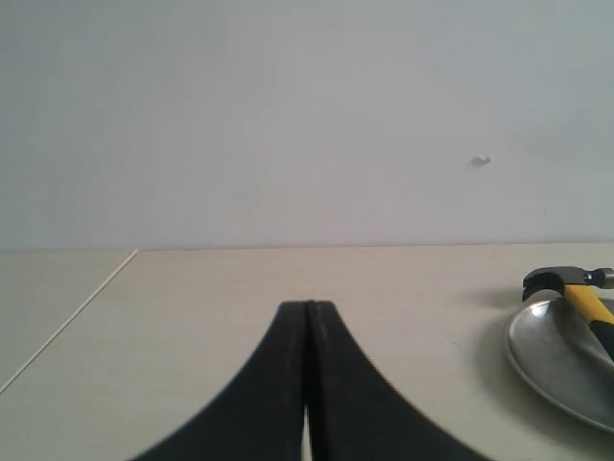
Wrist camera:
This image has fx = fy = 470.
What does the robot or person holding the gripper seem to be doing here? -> It may be moving objects on a tabletop, though the gripper isn't clearly holding anything.
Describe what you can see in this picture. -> A dark, pointed gripper reaches over a mostly bare, pale tabletop in front of a plain light wall, with a hammer resting in a round metal dish at the right edge.
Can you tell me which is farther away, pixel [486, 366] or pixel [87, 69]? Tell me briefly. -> Pixel [87, 69], by depth.
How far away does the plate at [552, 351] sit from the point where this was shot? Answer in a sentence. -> The camera is 43.9 cm from the plate at [552, 351].
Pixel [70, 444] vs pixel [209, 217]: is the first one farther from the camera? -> no
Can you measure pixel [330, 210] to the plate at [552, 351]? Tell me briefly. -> About 31.4 cm, straight-line.
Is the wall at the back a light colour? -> Yes, the wall at the back is a pale, whitish colour.
